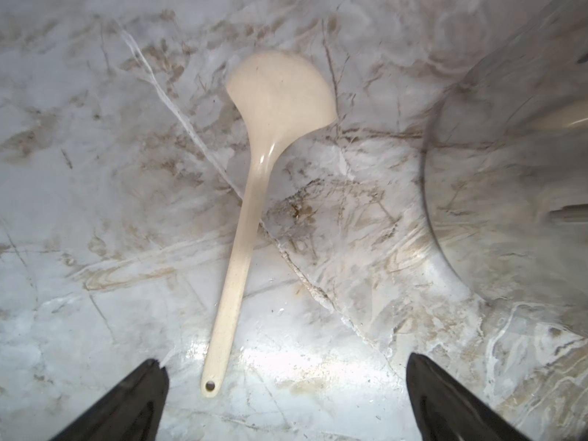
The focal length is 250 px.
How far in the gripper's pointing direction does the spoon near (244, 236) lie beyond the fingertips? Approx. 11.2 cm.
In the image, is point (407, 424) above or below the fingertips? Point (407, 424) appears below the fingertips in the image.
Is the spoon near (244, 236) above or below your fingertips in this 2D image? In the 2D image, the spoon near (244, 236) is above the fingertips.
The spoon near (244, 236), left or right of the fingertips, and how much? Estimate: 3.4 cm to the left.
